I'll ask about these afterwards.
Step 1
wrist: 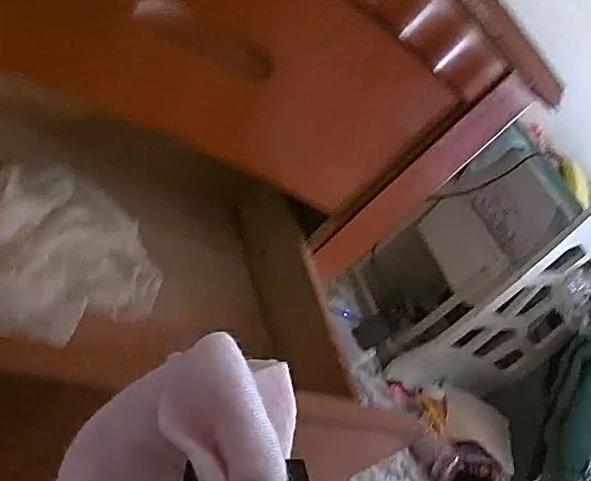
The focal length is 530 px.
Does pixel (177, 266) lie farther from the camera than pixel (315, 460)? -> Yes
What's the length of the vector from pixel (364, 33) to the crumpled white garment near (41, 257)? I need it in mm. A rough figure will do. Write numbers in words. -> Two hundred fifty-one millimetres
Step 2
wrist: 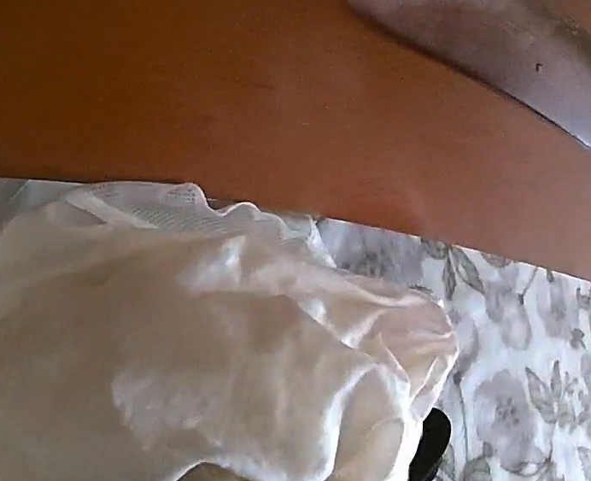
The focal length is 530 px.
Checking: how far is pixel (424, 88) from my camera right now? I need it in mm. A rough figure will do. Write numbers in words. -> Eighty-nine millimetres
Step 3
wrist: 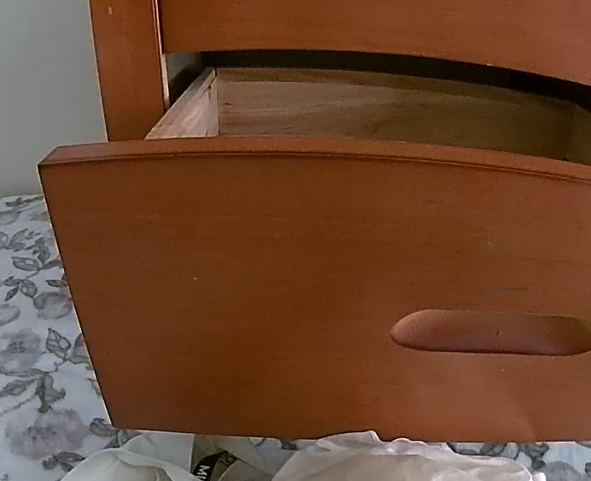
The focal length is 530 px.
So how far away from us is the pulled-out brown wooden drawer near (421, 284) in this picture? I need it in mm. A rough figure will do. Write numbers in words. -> One hundred ninety-seven millimetres
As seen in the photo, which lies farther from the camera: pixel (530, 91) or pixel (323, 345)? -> Pixel (530, 91)
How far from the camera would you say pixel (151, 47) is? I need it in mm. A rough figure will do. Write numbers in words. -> Three hundred thirty-three millimetres
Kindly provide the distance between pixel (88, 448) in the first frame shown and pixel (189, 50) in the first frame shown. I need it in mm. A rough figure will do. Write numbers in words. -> Two hundred fifty-one millimetres
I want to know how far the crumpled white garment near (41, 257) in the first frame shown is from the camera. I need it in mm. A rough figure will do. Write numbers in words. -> Three hundred two millimetres
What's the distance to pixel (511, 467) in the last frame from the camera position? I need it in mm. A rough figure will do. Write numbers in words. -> Two hundred eighteen millimetres
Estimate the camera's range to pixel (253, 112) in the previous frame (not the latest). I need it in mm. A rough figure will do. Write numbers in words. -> Ninety-two millimetres
